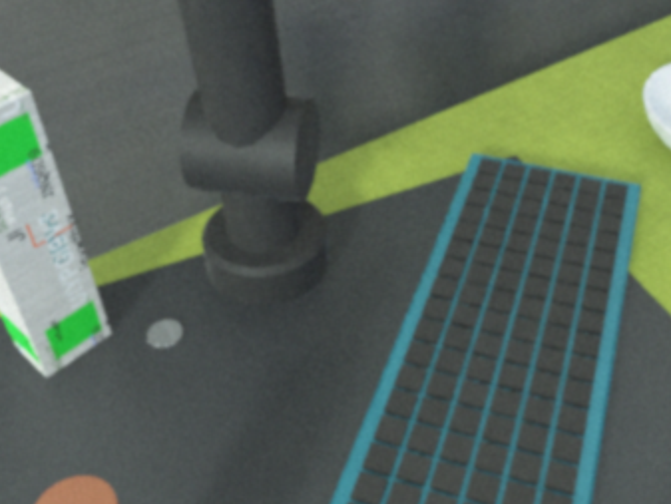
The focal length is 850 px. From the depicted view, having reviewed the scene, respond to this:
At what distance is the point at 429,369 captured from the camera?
51.1cm

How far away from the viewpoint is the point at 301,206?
1.938 feet

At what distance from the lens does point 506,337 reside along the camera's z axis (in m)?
0.526

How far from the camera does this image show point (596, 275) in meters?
0.555

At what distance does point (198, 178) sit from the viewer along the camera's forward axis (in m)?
0.515

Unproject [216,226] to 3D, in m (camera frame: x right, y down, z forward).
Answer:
(-0.080, -0.018, 0.580)

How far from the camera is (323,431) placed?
50.1 cm

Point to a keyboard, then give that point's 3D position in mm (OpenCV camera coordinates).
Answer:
[472,457], at (75, 112, 467)

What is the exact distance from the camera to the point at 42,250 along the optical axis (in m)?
0.487

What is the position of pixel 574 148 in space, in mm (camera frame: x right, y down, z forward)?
(195, -84, 683)

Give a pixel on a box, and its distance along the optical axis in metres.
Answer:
(12, 214), 0.460 metres

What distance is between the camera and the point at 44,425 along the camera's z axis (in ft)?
1.684
